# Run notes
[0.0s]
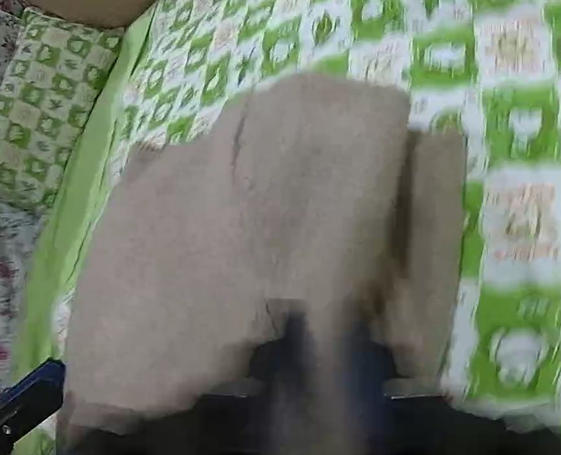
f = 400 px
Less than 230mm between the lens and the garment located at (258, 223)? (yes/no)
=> Yes.
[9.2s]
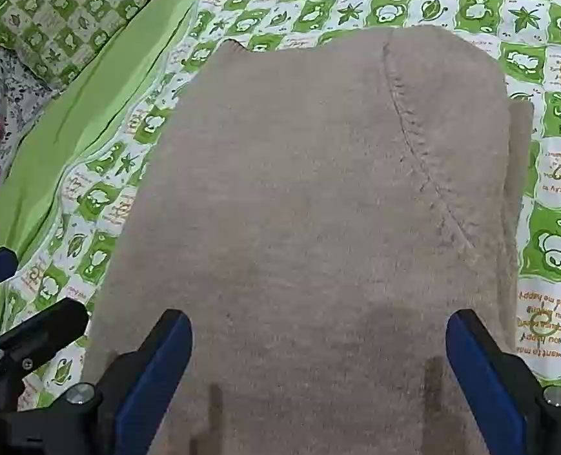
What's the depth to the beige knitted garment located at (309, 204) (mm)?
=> 184mm.
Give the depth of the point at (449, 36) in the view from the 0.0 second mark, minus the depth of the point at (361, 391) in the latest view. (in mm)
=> 40mm.
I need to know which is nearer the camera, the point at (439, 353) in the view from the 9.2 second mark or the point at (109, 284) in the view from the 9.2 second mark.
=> The point at (439, 353) in the view from the 9.2 second mark.
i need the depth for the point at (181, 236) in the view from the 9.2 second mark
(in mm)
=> 200mm.
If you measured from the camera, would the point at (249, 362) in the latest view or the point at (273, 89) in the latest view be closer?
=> The point at (249, 362) in the latest view.
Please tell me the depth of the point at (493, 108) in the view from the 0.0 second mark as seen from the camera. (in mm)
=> 160mm.
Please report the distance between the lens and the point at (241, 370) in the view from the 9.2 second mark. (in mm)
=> 166mm.
